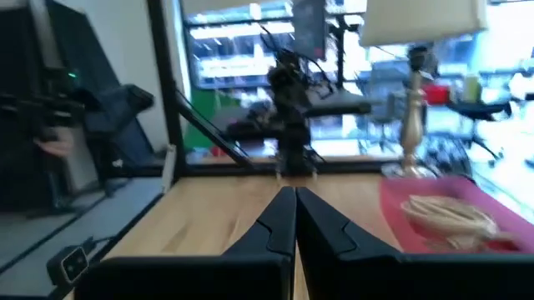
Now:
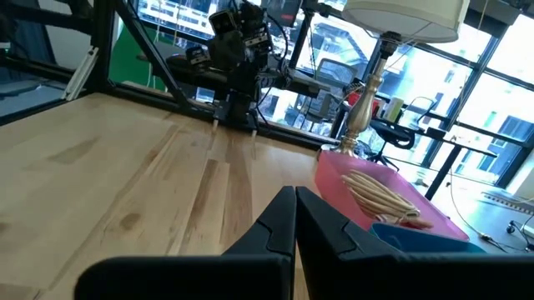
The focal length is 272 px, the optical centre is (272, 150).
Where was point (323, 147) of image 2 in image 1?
[383, 170]
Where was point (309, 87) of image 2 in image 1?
[360, 107]
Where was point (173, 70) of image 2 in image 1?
[235, 136]
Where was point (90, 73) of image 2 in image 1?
[174, 166]
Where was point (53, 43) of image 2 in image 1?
[146, 127]
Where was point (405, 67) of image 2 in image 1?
hidden
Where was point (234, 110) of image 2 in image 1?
[291, 159]
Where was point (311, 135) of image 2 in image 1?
[372, 157]
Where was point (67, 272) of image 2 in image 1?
out of view
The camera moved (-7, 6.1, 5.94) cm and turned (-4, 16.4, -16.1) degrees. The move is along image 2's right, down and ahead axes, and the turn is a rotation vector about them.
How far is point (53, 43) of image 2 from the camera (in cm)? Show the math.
Same point in image 1: (146, 127)
Lens distortion: small
With the camera's turn undone = (146, 127) rotated by (4, -16.4, 16.1) degrees = (50, 47)
Disparity in y = 47 - 43 = 4 px, too small to triangulate
Estimated depth ~ 276.3 cm
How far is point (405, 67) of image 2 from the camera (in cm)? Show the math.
Same point in image 1: hidden, so can't triangulate
Estimated depth ~ 359.1 cm
